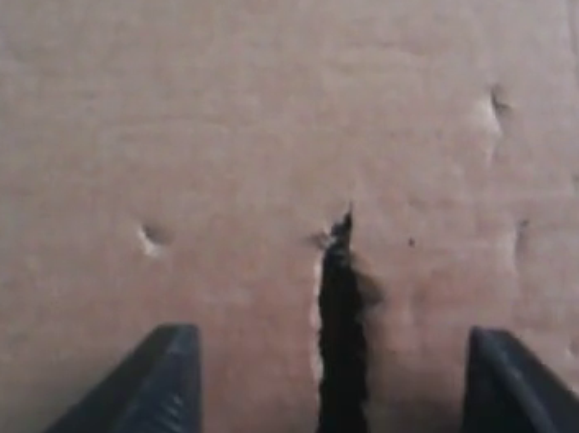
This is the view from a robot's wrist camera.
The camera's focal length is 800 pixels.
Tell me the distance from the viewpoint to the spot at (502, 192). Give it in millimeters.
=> 132 mm
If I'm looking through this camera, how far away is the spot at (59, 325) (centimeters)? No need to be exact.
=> 13 cm
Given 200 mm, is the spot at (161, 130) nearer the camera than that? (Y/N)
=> Y
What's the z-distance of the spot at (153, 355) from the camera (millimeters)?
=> 106 mm
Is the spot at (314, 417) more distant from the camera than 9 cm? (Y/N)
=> Y
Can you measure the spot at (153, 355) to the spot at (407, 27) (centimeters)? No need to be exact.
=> 7 cm
